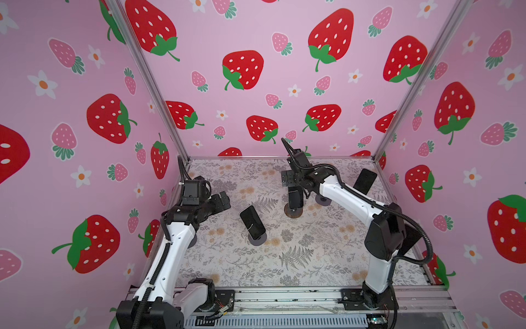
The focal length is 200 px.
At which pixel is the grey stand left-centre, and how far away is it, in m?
(257, 242), 0.899 m
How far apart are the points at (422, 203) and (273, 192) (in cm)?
68.8
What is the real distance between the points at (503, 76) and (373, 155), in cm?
71.2
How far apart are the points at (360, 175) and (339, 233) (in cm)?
29.1
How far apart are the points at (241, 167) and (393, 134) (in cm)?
87.8
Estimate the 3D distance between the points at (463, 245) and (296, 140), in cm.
84.6
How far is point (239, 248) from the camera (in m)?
0.885
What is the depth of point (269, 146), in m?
1.206
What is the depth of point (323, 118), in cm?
106.6
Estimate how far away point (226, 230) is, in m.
0.939
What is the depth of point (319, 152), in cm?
125.4
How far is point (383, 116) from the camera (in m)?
1.064
